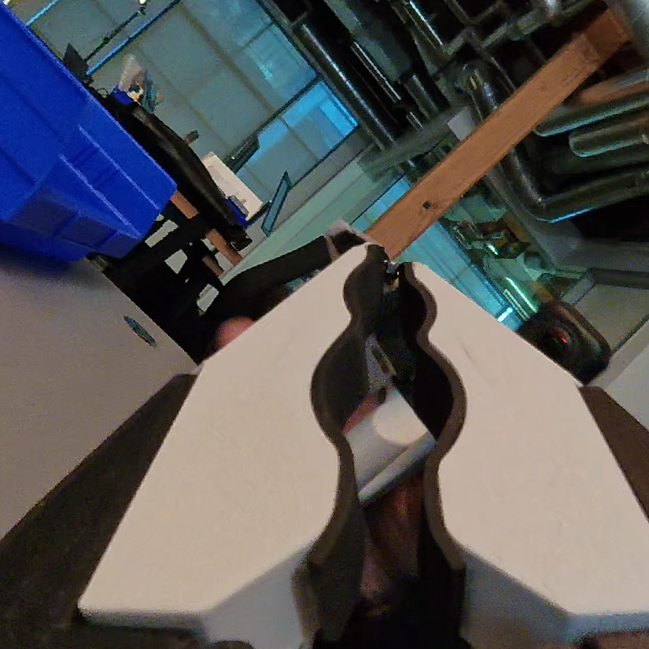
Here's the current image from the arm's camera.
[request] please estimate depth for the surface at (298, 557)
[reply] 7.0 centimeters
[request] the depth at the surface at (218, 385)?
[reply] 9.7 centimeters
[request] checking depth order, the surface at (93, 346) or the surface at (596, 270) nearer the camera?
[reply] The surface at (93, 346)
